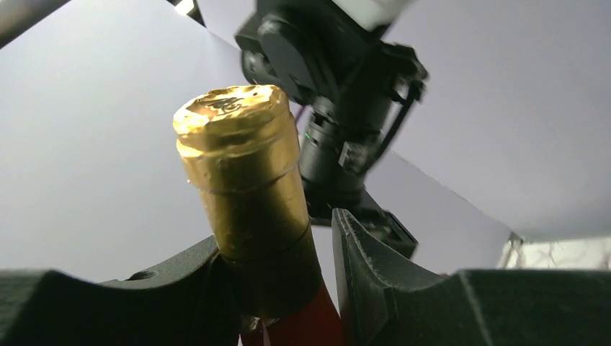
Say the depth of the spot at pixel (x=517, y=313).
It's roughly 31 millimeters from the lens.
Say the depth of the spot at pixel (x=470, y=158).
It's roughly 648 millimeters from the lens.
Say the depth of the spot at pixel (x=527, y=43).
It's roughly 406 millimeters from the lens.
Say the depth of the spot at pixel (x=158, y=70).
It's roughly 718 millimeters from the lens.
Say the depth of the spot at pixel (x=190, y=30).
It's roughly 762 millimeters from the lens.
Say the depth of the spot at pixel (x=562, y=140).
It's roughly 488 millimeters from the lens.
